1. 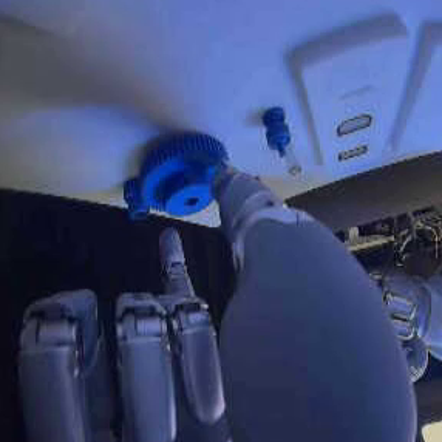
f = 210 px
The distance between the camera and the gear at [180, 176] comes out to 13.5 cm.
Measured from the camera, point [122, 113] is 9.2 cm away.
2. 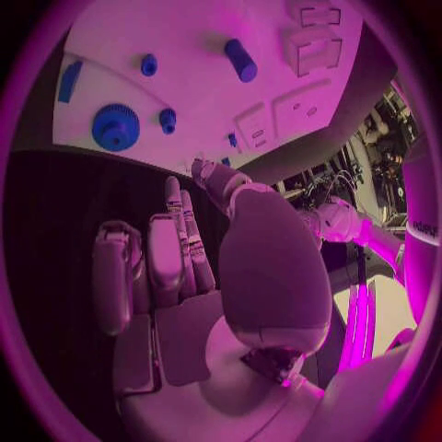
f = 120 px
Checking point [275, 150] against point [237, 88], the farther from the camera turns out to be point [275, 150].
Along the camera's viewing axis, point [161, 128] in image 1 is 11.0 cm out.
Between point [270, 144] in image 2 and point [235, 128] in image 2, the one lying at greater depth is point [270, 144] in image 2.
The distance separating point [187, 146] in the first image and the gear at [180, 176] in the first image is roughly 2.4 cm.
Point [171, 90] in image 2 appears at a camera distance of 10.0 cm.
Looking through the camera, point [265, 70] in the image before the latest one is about 8.7 cm away.
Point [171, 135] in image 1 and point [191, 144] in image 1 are 1.2 cm apart.
